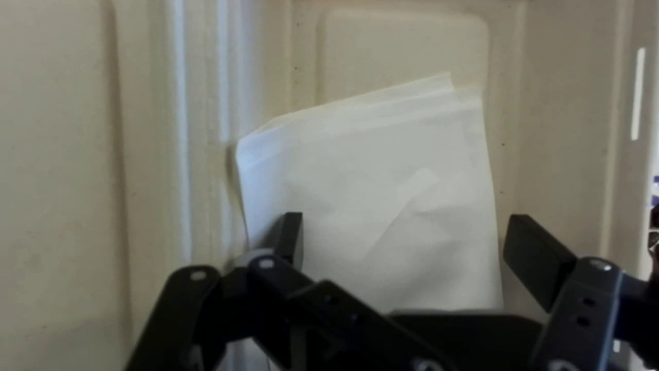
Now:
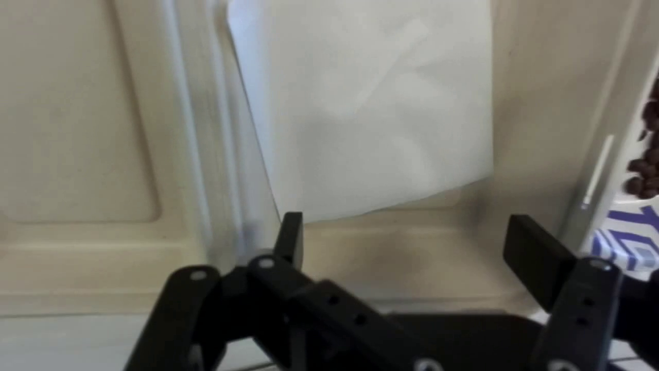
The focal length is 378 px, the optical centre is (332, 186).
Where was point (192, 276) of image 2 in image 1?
on the gripper
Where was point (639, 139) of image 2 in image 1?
hidden
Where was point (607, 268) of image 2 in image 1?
on the gripper
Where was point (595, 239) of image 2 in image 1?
out of view
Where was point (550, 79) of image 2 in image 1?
hidden
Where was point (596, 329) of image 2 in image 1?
on the gripper
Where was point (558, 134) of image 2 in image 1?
hidden
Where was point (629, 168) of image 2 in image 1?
hidden
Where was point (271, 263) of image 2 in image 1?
on the gripper
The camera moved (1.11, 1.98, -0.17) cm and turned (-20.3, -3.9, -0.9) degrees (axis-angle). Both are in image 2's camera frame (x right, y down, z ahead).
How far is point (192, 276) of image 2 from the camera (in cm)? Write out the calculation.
Same point in image 1: it moves with the camera, so can't triangulate
Estimated depth ≈ 10.5 cm
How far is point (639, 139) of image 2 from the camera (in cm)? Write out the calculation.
Same point in image 1: hidden, so can't triangulate
Estimated depth ≈ 20.7 cm
